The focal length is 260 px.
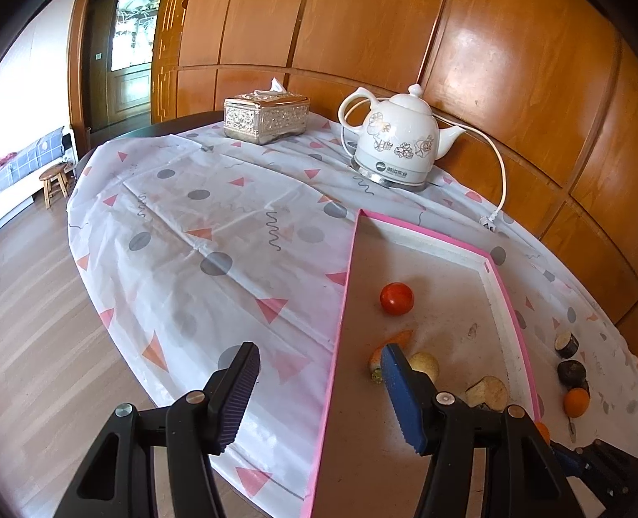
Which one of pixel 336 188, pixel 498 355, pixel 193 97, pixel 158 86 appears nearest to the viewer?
pixel 498 355

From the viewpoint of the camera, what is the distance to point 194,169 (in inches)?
14.26

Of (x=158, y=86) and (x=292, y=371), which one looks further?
(x=158, y=86)

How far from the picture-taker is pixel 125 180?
310mm

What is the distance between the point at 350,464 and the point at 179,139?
1.994 ft

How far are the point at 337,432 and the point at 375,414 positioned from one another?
2.9cm

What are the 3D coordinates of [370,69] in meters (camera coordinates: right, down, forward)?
(0.120, -0.453, 0.477)

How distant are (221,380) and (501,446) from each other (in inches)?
3.82

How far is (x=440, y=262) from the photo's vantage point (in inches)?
11.35

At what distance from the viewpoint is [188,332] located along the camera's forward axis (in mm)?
170

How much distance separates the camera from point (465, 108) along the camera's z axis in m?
0.401

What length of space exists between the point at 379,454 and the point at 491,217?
42.1cm

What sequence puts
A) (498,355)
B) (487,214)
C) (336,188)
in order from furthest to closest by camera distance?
(487,214), (336,188), (498,355)

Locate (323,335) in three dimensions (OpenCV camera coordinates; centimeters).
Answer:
(0.4, 5.8, 19.0)

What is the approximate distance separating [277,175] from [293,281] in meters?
0.206

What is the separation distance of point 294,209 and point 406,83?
1.400ft

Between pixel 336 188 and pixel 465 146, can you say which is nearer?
pixel 336 188

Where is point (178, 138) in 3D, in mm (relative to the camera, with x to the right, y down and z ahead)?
(-306, -271, 458)

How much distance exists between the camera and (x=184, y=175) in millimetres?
344

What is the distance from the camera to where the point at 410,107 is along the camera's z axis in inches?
14.30

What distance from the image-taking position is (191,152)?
41.1cm

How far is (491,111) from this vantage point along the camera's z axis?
0.370m

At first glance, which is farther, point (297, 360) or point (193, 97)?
point (193, 97)
